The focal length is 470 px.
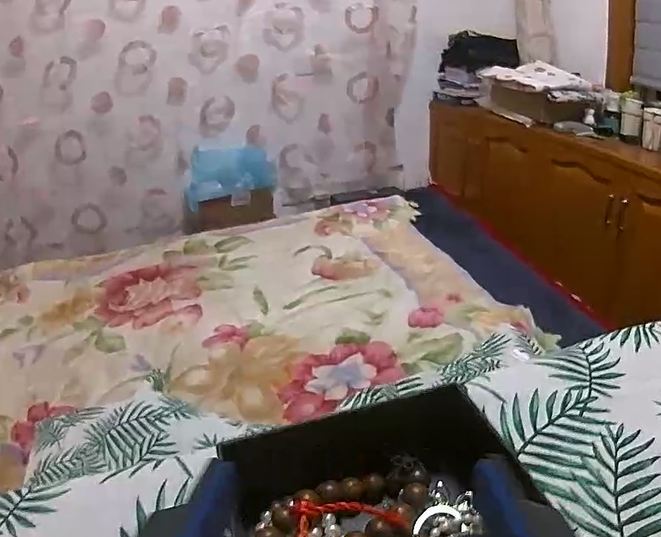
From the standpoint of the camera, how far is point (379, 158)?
2163 millimetres

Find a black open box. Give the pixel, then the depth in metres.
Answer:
(358, 429), 0.222 metres

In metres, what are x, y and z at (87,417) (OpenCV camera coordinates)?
(-0.391, 0.220, 0.646)

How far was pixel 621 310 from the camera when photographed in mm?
1326

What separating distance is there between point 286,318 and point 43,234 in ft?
4.806

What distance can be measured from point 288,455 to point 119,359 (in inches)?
28.62

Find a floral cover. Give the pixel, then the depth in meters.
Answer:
(204, 315), 0.953 meters

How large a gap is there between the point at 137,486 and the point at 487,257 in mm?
1023

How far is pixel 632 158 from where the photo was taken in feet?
4.005

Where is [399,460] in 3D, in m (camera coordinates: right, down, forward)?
(0.036, 0.100, 0.229)

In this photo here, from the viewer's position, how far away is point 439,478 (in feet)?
0.752

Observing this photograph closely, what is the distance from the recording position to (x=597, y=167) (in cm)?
133.7

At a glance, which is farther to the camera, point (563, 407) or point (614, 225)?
point (614, 225)

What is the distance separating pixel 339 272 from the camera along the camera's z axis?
1.090 m

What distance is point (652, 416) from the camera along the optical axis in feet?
0.872

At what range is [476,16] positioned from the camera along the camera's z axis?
6.648 feet

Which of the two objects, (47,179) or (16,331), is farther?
(47,179)

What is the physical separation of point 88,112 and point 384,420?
1.913 meters

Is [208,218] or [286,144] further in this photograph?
[286,144]
